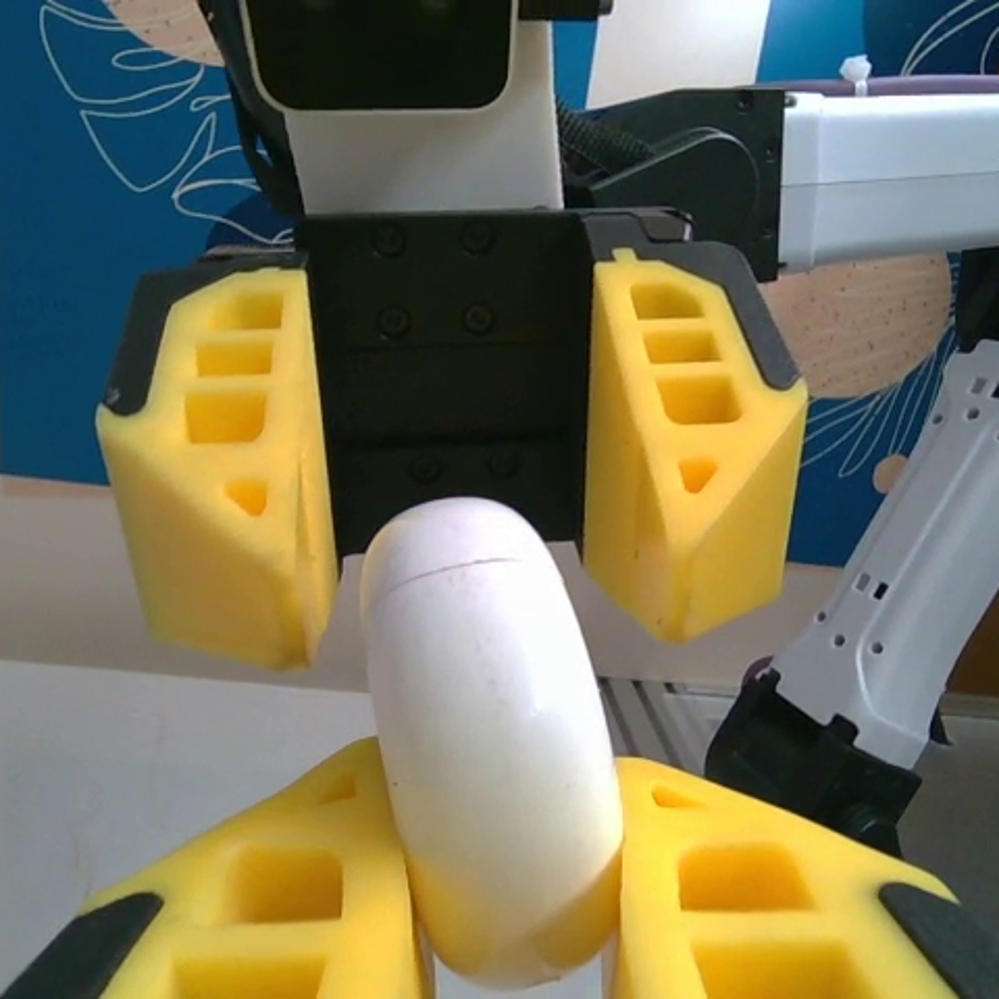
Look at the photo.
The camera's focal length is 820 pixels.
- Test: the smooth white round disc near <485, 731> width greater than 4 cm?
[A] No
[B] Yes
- [A]
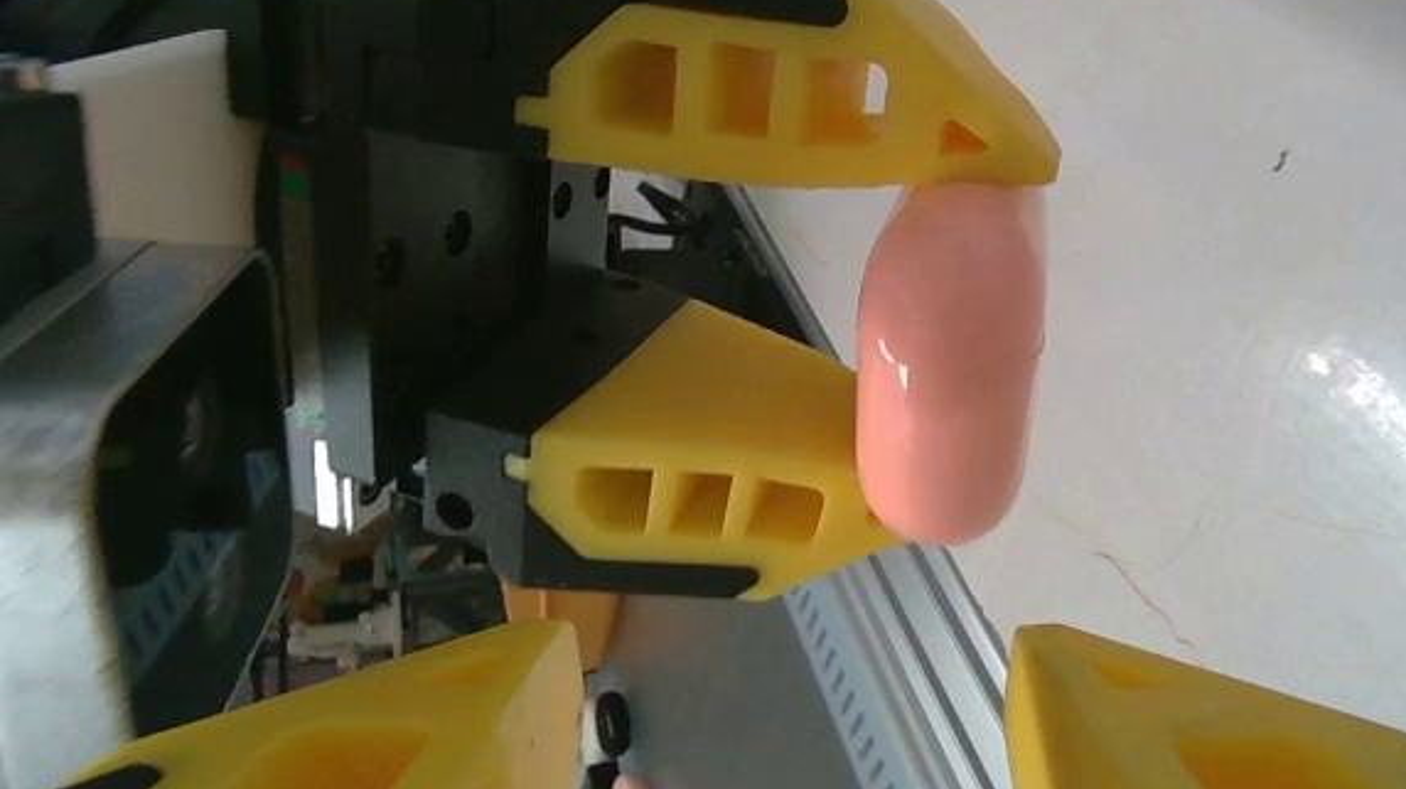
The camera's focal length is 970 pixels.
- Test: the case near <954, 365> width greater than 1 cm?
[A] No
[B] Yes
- [B]
